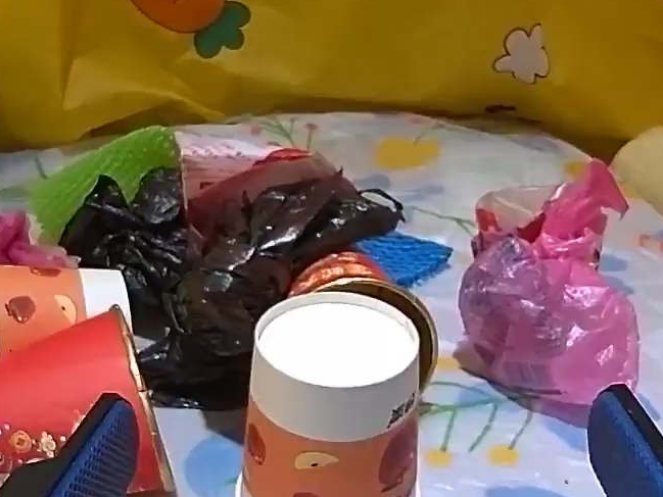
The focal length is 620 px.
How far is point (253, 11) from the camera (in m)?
0.58
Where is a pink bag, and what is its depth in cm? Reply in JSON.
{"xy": [543, 315], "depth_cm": 27.0}
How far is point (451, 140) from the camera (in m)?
0.59
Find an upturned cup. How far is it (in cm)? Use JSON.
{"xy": [327, 425], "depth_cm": 18.3}
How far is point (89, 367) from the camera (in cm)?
20.5
